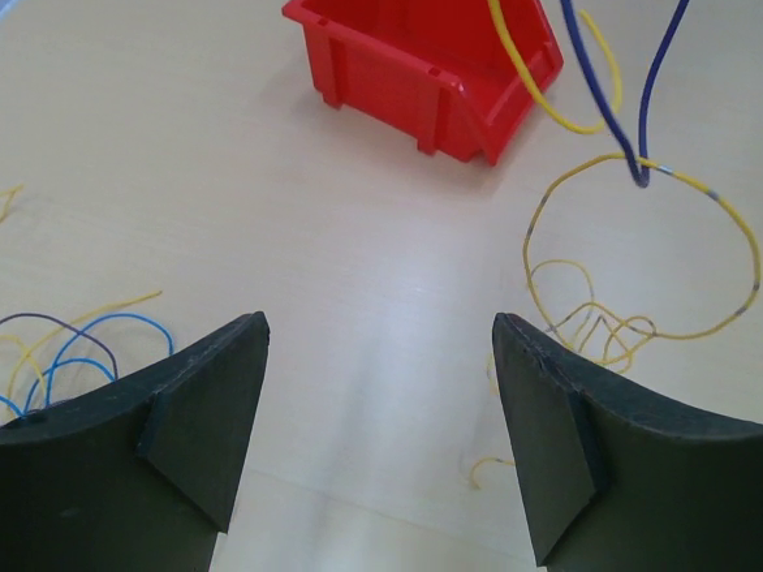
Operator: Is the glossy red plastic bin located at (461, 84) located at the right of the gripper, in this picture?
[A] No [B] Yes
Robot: B
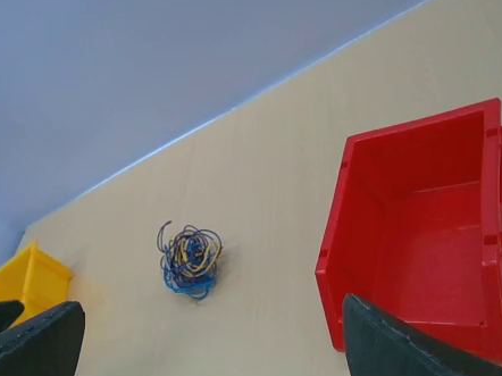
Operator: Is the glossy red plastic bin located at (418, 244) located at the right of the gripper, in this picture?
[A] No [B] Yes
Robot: B
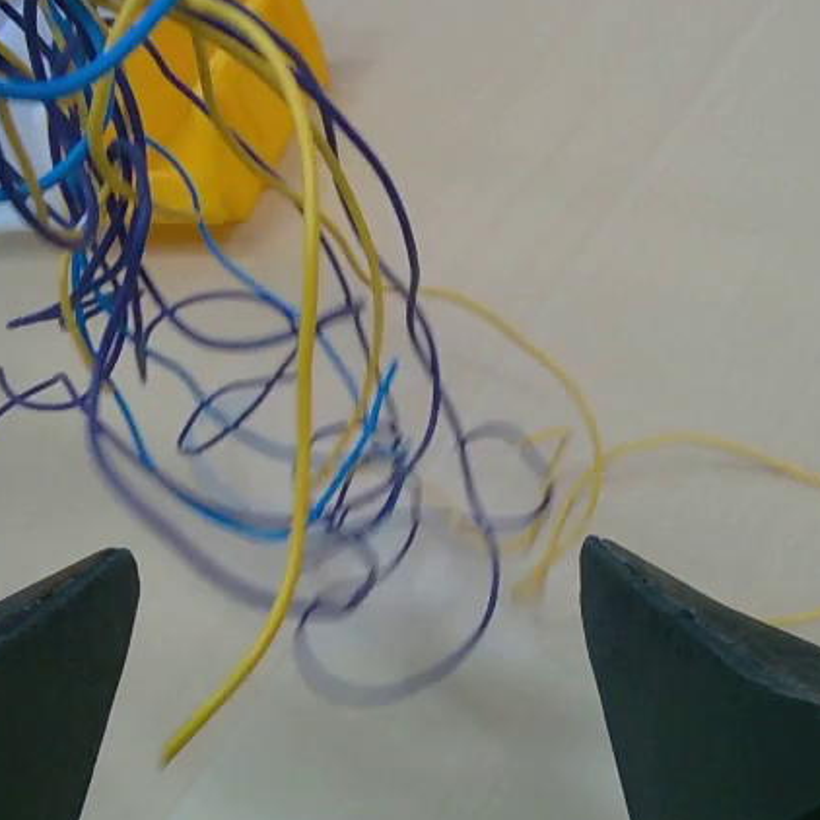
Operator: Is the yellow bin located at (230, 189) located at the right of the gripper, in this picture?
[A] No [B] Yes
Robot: A
